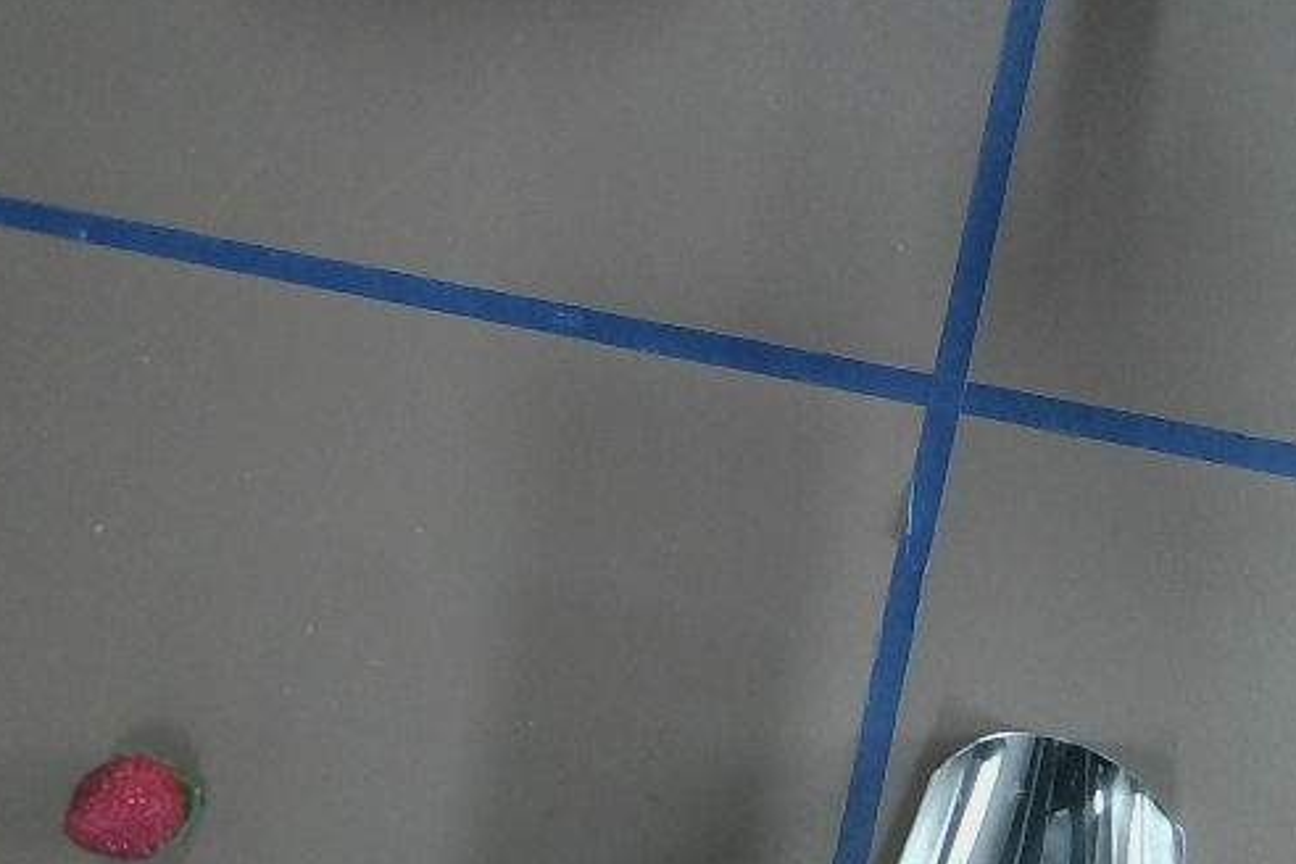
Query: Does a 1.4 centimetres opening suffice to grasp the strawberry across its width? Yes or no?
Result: no
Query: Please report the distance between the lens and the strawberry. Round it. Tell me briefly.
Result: The camera sees the strawberry at a depth of 36 centimetres.
